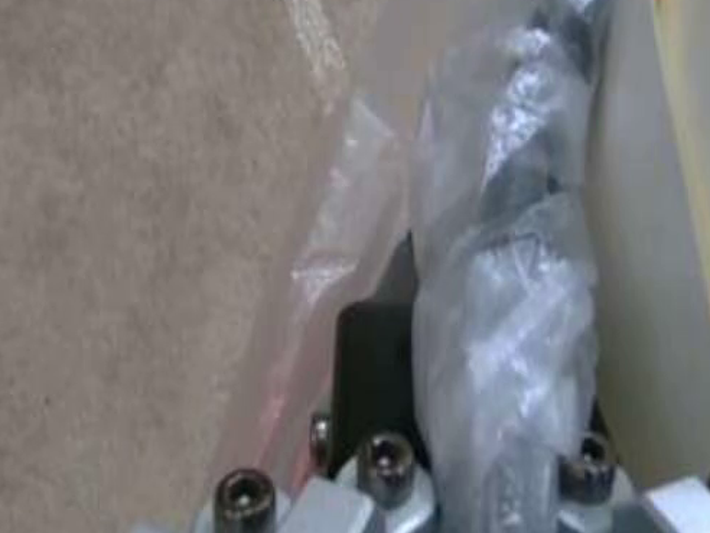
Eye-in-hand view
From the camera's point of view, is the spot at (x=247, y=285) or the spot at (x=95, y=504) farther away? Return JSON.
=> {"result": "spot at (x=247, y=285)"}
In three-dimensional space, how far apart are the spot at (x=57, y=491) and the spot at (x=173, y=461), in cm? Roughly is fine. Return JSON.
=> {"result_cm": 8}
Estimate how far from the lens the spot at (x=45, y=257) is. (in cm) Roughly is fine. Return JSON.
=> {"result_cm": 51}
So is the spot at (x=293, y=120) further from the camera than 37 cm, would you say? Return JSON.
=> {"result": true}
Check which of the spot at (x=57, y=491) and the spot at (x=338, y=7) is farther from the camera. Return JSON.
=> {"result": "spot at (x=338, y=7)"}
